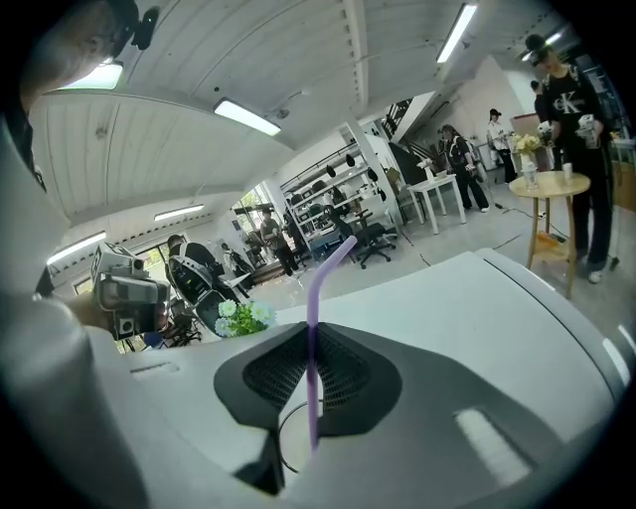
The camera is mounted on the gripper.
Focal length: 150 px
depth of the spot at pixel x=332, y=280: 7.7 feet
the spot at pixel x=332, y=280 → the spot at pixel x=290, y=322 length: 6.4 feet
the spot at pixel x=254, y=131 range from camera: 7.0 feet
the spot at pixel x=249, y=206 distance from viewpoint: 16.0 feet
